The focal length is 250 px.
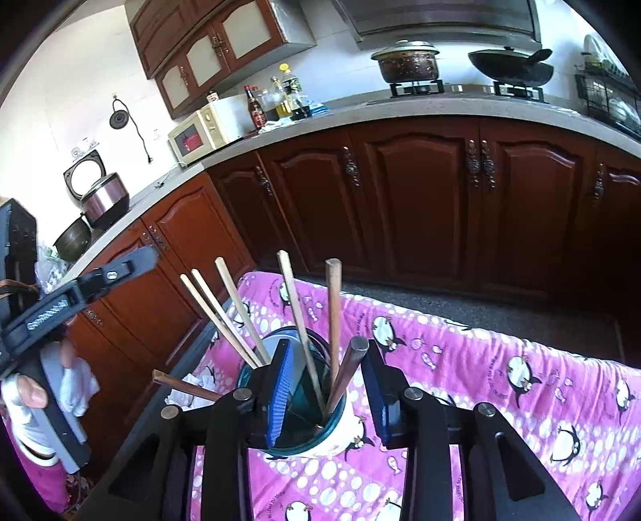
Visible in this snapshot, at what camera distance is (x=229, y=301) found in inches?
53.66

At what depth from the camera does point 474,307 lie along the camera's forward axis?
0.899 metres

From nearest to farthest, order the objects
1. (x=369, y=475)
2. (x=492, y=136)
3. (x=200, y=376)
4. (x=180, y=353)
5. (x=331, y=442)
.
(x=331, y=442)
(x=369, y=475)
(x=200, y=376)
(x=492, y=136)
(x=180, y=353)

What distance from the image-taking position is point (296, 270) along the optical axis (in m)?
1.342

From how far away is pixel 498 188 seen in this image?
0.558 meters

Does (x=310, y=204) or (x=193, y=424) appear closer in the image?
(x=193, y=424)

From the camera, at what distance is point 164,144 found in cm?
122.9

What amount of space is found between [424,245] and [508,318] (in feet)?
1.578

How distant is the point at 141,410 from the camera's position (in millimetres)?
903

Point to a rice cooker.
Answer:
(105, 196)

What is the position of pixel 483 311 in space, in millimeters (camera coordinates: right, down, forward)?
(669, 112, 870)

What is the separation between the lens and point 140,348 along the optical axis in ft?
2.986

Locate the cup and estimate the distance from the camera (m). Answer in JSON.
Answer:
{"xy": [341, 431], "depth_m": 0.206}

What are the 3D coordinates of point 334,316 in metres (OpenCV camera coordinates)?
(0.007, 0.019, 0.154)

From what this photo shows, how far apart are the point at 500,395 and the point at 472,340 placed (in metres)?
0.083

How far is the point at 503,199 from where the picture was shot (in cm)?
56.9

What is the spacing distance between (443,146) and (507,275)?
529 mm

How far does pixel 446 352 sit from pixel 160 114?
1993mm

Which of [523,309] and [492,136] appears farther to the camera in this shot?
[523,309]
